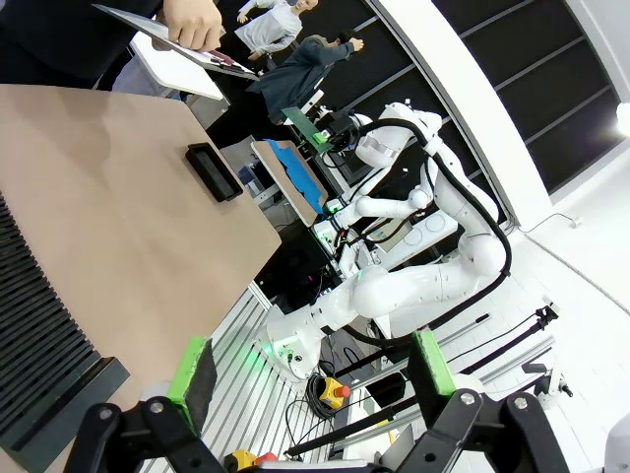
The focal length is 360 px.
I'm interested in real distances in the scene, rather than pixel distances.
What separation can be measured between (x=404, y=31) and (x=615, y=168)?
3593 mm

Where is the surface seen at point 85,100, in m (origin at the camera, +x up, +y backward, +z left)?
(0.305, -0.615, 0.494)

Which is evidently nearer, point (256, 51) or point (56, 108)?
point (56, 108)

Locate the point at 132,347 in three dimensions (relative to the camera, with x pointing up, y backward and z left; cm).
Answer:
(-14.9, -44.5, 25.7)

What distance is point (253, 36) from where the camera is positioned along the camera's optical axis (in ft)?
9.221

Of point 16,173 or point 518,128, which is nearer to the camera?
point 16,173

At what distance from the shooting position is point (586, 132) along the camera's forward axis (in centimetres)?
403.3

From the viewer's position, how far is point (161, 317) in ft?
1.743

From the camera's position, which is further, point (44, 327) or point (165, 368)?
point (165, 368)

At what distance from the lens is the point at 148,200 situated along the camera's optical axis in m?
0.664

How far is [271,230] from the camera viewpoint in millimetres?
1148

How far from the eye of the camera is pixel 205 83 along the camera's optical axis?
147.5 cm

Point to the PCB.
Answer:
(302, 120)

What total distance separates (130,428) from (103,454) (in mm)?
16

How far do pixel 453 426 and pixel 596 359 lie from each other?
9.497ft

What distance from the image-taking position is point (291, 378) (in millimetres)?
986

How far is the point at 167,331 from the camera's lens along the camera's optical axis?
0.527 m

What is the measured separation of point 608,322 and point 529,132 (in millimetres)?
3059
